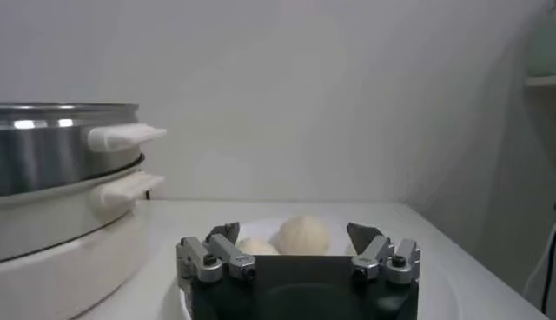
So how far is the spot at (322, 193) from the spot at (232, 53) (metres)?
=> 0.348 m
Estimate how far from the lens the spot at (516, 213) is. (in metres)
=> 0.637 m
Is the gap between the camera and the spot at (322, 193) smaller than 0.8 m?
=> yes
Say the depth of the spot at (528, 276). (in metres)
=> 0.677 m
what depth is the spot at (455, 65) at
(in metres)
=> 0.565 m
